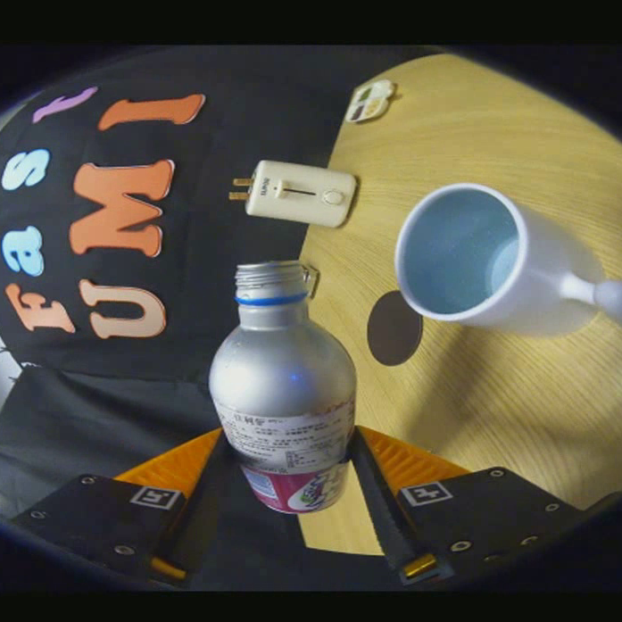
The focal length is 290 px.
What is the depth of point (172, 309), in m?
1.01
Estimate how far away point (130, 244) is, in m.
0.79
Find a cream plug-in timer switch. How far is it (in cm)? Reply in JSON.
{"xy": [299, 194], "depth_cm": 39.6}
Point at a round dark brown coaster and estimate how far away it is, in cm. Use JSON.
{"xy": [394, 328], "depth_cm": 30.7}
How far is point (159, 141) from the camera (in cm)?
55.4
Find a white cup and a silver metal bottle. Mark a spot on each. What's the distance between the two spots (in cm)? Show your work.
White cup: pixel (476, 257), depth ≈ 15.3 cm
Silver metal bottle: pixel (283, 381), depth ≈ 9.8 cm
Gap in the image plane ≈ 14.6 cm
Depth gap = 15.3 − 9.8 = 5.5 cm
Straight-line distance = √(gap in the image plane² + depth gap²) = √(14.6² + 5.5²) = 15.6 cm
